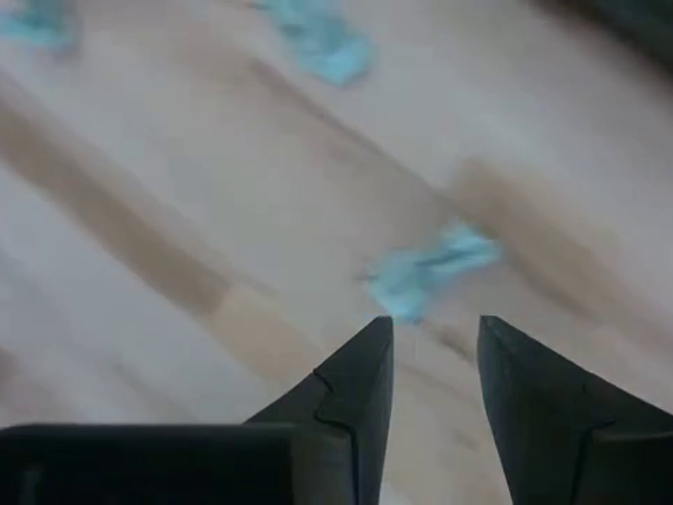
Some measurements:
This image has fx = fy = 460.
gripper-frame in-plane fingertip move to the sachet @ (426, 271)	Right 0.5 centimeters, down 2.3 centimeters.
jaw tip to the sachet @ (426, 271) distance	9.7 centimeters.
